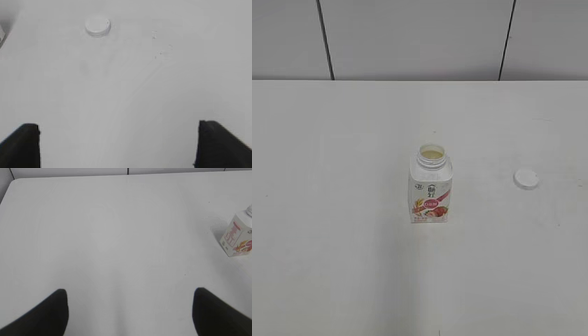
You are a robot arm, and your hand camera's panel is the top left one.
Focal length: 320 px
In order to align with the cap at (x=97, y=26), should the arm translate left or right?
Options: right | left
left
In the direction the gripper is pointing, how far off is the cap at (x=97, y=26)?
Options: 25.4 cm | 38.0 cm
38.0 cm
